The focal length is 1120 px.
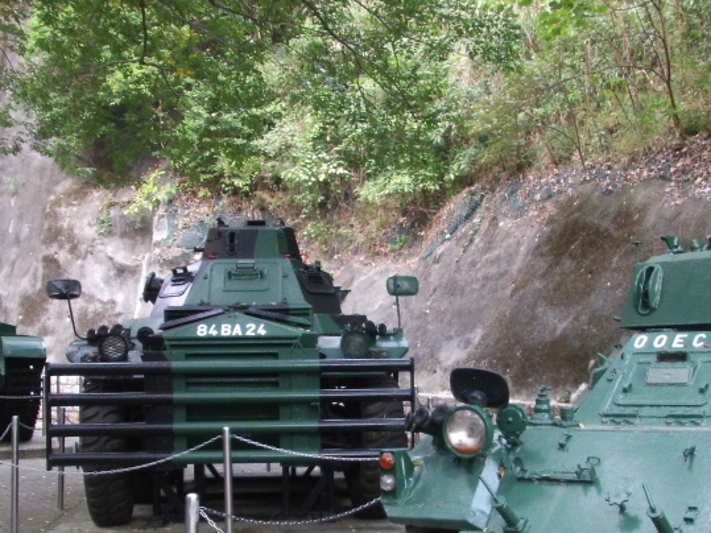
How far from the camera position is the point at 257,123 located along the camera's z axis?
1317 centimetres

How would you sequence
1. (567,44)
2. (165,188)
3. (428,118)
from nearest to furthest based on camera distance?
(428,118) → (567,44) → (165,188)

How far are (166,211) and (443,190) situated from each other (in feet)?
28.4

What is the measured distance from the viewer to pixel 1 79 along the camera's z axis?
1324cm

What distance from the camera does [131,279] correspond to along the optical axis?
1088 inches

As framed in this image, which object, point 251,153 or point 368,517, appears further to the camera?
point 251,153

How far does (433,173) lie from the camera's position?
19831 millimetres

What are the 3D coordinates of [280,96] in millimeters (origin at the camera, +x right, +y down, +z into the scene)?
(-1032, -2316, 15654)

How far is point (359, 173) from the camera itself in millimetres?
22673

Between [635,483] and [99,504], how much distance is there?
17.7 ft

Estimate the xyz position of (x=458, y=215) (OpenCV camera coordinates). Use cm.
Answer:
(178, -87, 1945)

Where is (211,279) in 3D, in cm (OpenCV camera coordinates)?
(-127, 12, 993)

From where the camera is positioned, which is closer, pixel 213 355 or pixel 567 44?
pixel 213 355

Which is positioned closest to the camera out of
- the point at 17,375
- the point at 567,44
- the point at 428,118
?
the point at 428,118

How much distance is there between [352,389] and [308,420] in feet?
1.45

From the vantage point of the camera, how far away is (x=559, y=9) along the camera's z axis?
41.4 ft

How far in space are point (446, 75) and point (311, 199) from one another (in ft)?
15.3

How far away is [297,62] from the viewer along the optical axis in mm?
12584

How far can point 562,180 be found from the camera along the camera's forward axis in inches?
689

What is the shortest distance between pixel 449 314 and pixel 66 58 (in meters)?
7.65

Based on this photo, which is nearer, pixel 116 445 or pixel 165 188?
pixel 116 445

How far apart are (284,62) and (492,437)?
13.1m

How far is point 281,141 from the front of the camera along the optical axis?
22682 mm
